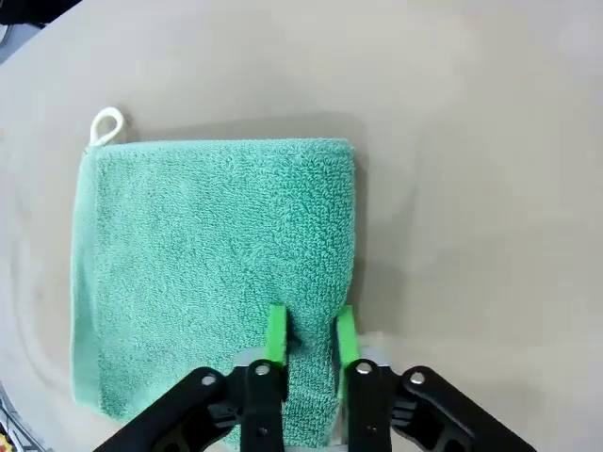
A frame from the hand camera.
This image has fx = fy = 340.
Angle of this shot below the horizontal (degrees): 67
